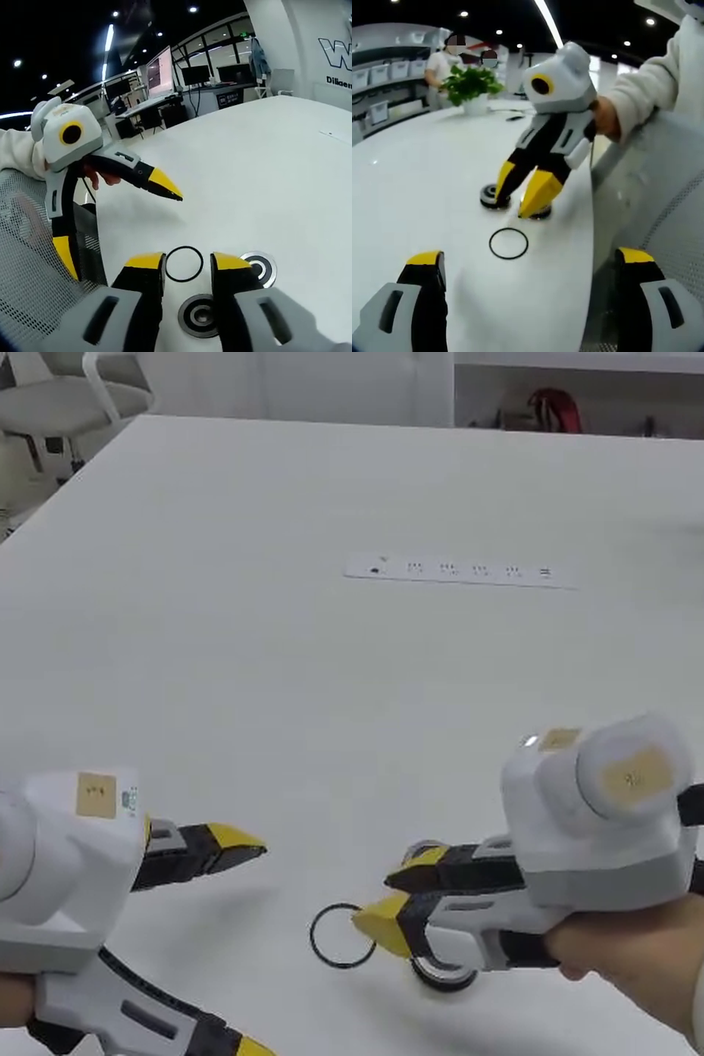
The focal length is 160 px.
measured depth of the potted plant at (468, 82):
66 cm.
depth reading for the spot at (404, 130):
57 cm.
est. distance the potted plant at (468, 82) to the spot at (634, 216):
87 cm.
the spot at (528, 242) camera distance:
17 cm.
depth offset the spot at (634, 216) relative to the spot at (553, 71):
7 cm.
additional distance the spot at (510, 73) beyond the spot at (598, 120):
353 cm.
